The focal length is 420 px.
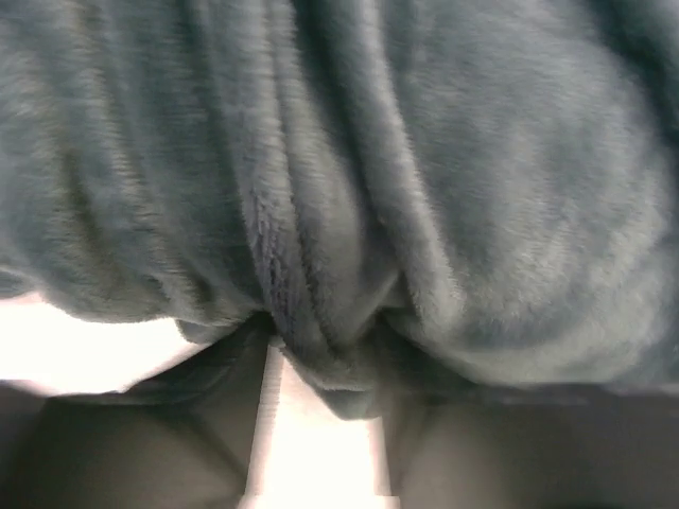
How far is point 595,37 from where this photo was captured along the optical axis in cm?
10.2

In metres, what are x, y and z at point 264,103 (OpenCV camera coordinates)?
(-0.015, -0.033, 0.088)

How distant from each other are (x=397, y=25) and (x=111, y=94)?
0.066 m

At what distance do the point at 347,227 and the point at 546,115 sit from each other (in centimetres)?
5.6

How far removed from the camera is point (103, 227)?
101 mm

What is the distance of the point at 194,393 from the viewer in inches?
2.69

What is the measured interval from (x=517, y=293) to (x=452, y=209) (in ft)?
0.087

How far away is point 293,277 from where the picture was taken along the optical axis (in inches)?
3.77

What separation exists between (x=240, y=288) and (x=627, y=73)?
0.367ft

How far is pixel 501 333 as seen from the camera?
4.10 inches

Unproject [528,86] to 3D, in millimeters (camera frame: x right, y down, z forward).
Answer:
(46, -41, 99)

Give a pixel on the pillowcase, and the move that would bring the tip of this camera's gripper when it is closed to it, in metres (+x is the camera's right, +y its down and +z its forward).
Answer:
(350, 213), offset (0.008, -0.028, -0.054)

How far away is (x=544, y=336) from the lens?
0.108m

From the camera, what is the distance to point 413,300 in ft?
0.326

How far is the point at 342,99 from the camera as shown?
0.091 m
